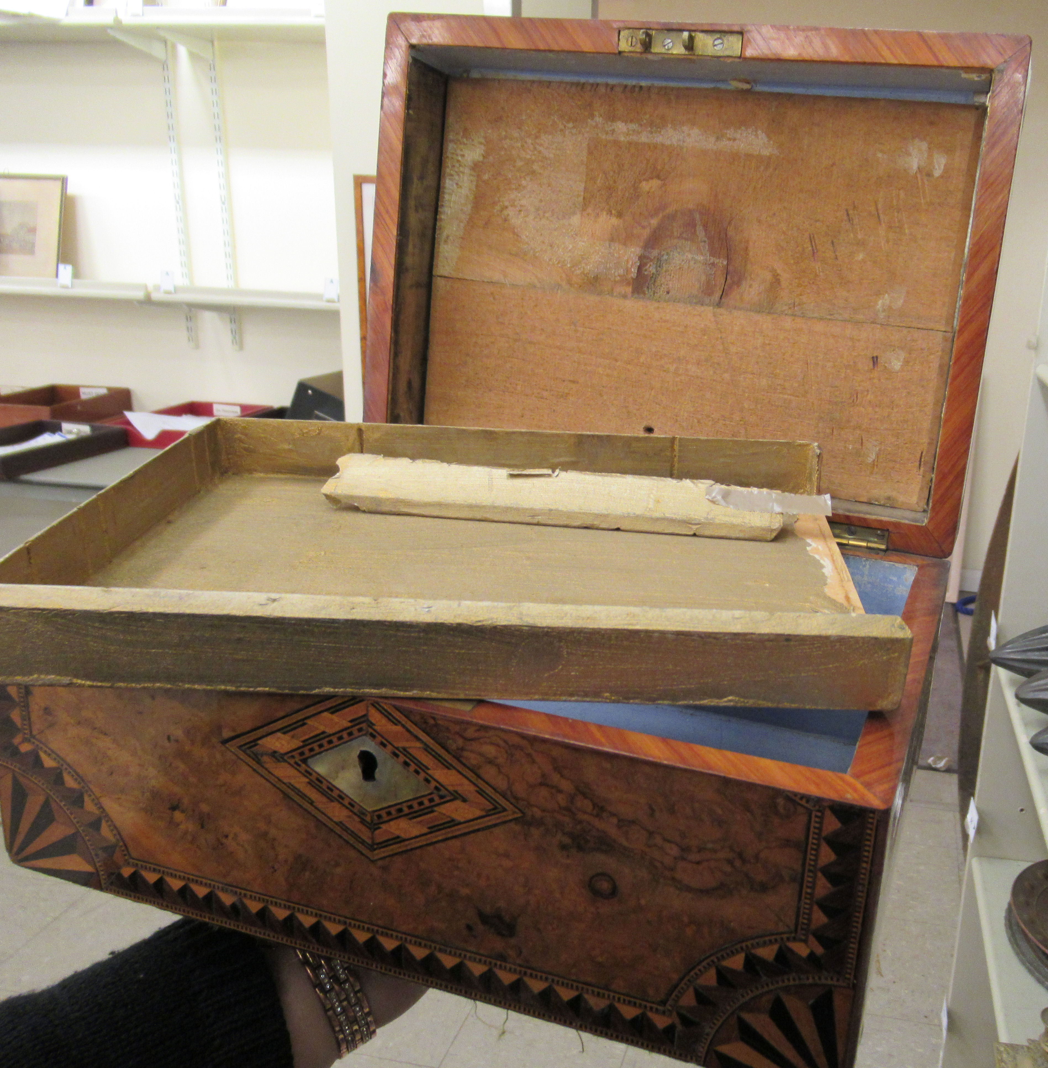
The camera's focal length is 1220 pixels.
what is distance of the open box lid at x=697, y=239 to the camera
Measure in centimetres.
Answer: 50.1 centimetres
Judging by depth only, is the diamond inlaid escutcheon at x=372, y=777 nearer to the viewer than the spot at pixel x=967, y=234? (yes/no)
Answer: yes
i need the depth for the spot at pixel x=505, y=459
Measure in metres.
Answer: 0.468 metres
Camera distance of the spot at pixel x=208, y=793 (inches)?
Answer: 14.7 inches
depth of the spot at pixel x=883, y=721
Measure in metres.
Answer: 0.345 metres
